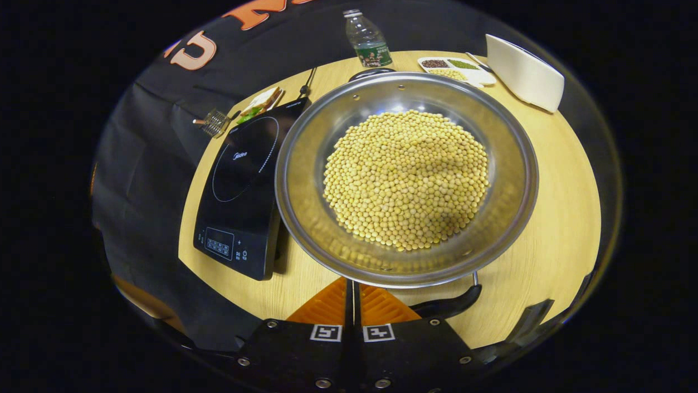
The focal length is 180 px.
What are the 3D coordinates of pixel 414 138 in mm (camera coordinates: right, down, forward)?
(82, -82, 202)

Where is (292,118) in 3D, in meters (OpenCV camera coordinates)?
(-0.097, -0.153, 0.272)

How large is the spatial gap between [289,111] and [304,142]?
13.6cm

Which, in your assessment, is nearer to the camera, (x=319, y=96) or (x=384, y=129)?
(x=384, y=129)

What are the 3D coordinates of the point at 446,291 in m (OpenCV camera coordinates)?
(0.106, 0.118, 0.148)

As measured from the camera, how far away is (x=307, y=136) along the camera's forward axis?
21.4 cm

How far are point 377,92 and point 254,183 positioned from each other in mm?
229

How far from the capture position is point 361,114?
229 millimetres

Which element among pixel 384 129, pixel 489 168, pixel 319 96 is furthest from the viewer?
pixel 319 96

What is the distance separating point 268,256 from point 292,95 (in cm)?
47.5

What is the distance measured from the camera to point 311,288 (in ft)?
0.674

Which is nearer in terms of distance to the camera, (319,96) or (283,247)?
(283,247)

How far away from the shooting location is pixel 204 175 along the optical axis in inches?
17.19

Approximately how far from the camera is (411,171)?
0.191 m

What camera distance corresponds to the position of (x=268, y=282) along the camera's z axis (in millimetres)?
228

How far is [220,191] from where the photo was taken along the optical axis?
269 mm

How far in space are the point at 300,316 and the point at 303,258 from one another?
0.152 meters

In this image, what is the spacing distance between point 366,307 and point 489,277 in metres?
0.158

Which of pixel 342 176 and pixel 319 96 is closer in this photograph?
pixel 342 176

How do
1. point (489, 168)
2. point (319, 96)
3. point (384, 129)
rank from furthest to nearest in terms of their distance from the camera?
point (319, 96) > point (384, 129) > point (489, 168)

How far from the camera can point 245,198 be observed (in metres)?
0.238

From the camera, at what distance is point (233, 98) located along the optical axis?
1.848 feet

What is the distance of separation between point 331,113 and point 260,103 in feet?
1.002
